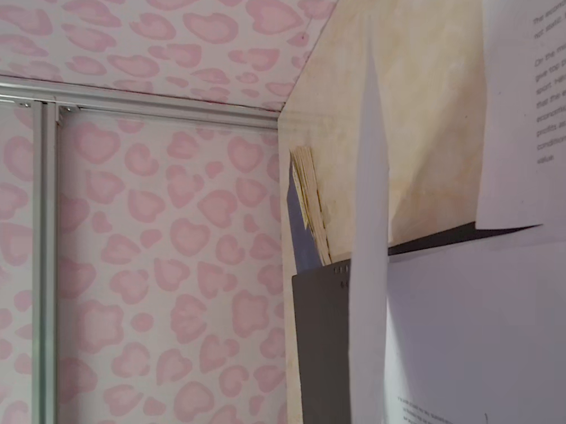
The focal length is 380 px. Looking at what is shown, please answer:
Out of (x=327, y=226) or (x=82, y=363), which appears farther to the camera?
(x=82, y=363)

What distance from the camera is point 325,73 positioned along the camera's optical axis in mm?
492

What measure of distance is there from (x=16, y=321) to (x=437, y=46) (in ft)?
2.490

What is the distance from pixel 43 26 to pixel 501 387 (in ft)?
2.259

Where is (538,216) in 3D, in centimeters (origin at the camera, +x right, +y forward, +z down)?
(12.1, 16.1, 0.2)

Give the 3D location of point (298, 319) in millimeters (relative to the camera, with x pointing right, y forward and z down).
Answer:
(26, 549, 149)

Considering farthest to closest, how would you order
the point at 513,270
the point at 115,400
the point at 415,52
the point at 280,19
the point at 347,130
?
1. the point at 115,400
2. the point at 280,19
3. the point at 347,130
4. the point at 415,52
5. the point at 513,270

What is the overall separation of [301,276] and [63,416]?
19.47 inches

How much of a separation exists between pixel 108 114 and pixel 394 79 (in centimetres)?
62.6

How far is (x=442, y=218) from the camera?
24.2 cm

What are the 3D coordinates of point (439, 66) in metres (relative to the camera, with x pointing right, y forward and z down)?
(0.107, 0.252, -0.093)

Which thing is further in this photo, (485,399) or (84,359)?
(84,359)

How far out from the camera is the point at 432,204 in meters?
0.254

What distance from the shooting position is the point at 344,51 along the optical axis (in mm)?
428

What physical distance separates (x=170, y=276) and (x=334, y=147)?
457 millimetres

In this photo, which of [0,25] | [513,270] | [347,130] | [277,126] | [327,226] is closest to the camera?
[513,270]

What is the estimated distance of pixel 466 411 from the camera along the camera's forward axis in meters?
0.203

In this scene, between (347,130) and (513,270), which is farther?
(347,130)

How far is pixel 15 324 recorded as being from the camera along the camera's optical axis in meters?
0.707

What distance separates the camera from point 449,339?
221mm

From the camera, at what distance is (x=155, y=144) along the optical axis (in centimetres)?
79.9

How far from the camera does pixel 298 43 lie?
0.597m

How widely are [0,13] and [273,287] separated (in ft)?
1.821
